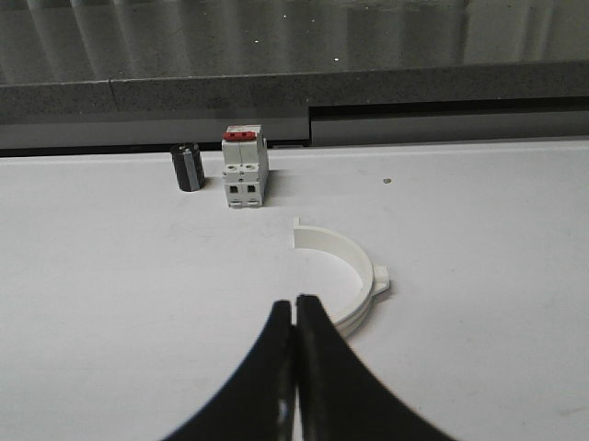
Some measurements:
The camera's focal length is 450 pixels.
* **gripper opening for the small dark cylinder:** 2.8 cm
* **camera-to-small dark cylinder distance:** 47.4 cm
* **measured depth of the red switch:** 43.9 cm
